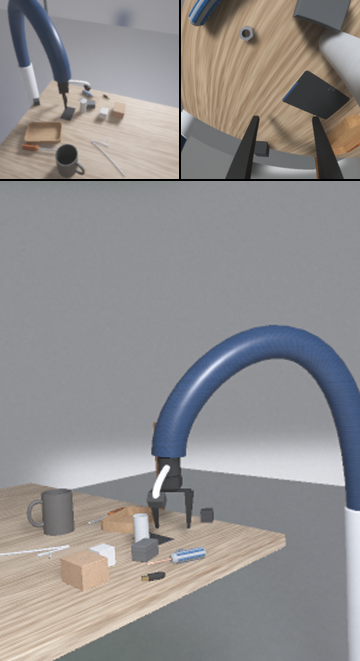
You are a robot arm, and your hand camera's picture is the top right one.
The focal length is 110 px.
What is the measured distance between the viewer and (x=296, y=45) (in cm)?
9.6

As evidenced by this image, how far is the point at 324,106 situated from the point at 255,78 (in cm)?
10.0

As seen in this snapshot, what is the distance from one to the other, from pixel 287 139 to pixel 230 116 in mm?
125

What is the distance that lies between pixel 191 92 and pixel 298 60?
0.185 meters

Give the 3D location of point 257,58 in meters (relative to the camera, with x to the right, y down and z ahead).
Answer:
(-0.015, -0.032, 0.110)

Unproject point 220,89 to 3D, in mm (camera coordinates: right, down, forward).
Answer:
(-72, 0, 144)

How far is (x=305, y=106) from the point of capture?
0.467 ft

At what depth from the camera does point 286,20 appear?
0.271 feet

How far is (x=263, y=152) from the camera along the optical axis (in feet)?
0.667

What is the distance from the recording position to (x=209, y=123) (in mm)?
218

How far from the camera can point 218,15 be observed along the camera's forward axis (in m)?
0.084

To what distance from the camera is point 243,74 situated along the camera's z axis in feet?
0.410

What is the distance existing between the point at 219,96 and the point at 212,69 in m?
0.046

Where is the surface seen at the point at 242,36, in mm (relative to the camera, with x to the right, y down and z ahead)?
(-27, -49, 90)

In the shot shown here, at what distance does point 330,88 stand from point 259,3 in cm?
12.2

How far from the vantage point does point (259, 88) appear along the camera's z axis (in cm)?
13.4

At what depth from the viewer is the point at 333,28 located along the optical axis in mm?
54
